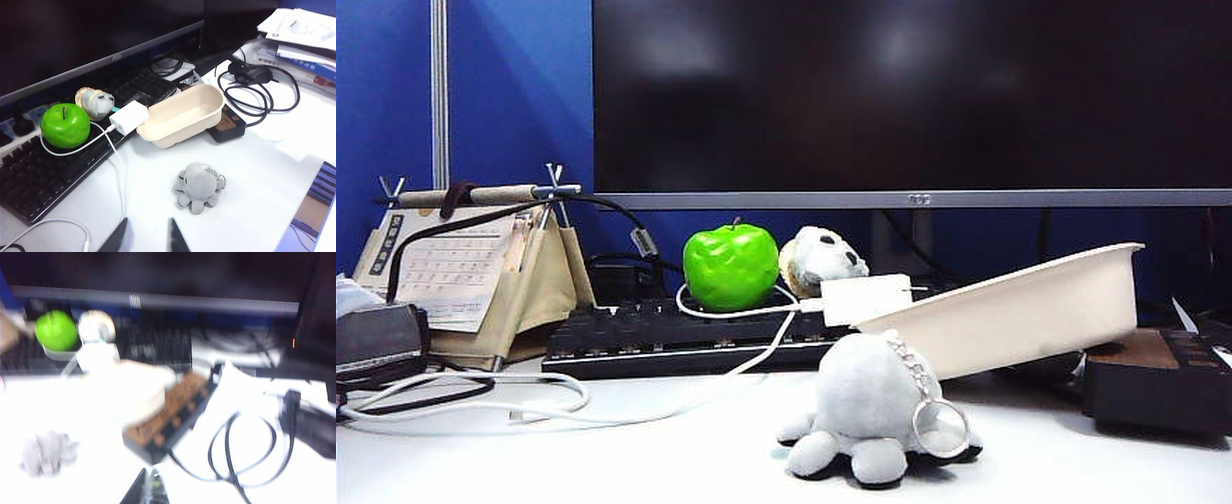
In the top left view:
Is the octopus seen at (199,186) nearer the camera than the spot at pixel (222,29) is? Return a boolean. True
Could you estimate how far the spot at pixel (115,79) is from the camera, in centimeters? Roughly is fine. About 62 cm
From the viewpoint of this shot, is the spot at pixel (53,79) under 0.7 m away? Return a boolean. True
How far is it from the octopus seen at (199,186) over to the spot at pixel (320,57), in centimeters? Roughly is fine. About 52 cm
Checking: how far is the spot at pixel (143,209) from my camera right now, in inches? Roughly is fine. About 16 in
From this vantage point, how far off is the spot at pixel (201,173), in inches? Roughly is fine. About 15 in
